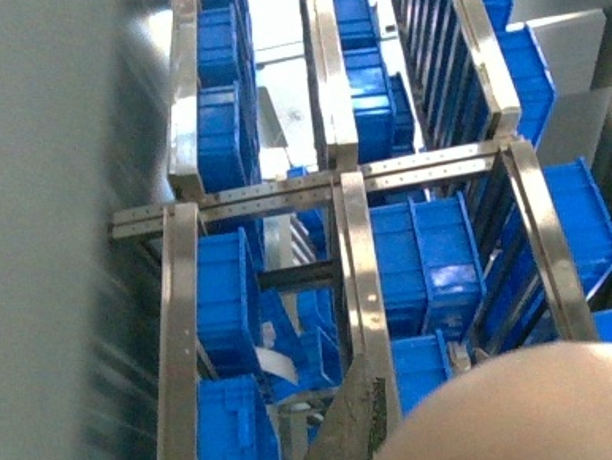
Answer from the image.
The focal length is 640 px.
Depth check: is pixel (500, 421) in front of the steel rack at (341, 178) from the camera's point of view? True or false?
true

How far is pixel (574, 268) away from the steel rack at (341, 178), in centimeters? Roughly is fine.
The distance is about 81 cm.

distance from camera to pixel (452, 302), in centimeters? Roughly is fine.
Close to 191 cm.

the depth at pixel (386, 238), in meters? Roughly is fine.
Pixel (386, 238) sits about 2.05 m away.

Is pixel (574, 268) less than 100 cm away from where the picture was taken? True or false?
false

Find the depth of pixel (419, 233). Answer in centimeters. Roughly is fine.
Looks like 202 cm.

